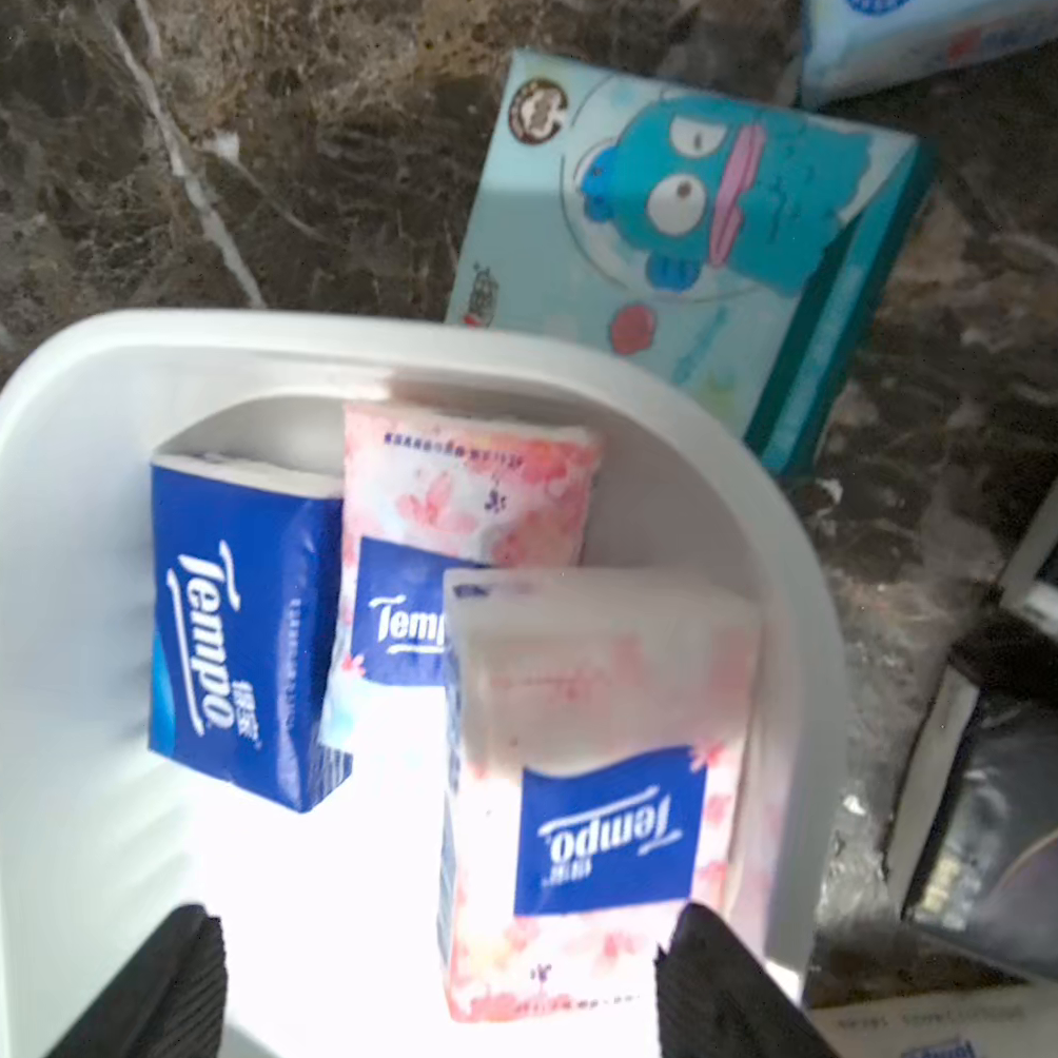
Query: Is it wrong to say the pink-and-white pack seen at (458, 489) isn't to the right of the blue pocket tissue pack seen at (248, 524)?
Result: Yes
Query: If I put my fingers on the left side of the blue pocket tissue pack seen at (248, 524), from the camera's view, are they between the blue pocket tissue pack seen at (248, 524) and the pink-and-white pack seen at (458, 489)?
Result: No
